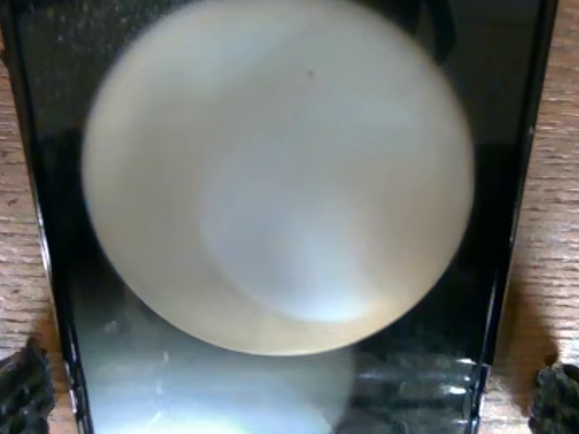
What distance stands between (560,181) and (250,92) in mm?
51

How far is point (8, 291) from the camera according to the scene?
0.304 feet

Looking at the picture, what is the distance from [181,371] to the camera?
0.316 feet

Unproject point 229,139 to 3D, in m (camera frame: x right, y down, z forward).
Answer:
(-0.009, -0.012, 0.079)

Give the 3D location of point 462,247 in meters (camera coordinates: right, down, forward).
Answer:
(0.029, 0.005, 0.086)

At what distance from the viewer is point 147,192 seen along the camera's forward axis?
83 mm

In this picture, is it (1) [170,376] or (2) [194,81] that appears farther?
(1) [170,376]

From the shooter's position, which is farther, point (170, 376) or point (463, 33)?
point (170, 376)

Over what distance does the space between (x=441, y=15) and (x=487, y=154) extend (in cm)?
2.2

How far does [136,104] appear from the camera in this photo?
3.06 inches

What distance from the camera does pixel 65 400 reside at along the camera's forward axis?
0.333 ft

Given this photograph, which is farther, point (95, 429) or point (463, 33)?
point (95, 429)

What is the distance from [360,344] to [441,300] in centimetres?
1.6

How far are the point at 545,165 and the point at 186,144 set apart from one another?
0.056 metres

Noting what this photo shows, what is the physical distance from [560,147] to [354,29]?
3.8 cm

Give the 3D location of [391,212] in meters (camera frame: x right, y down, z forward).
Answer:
(0.016, -0.001, 0.083)

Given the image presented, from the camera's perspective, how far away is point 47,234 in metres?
0.087

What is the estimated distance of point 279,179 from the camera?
8.1cm

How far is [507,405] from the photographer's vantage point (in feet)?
0.328

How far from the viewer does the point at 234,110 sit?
7.7 cm
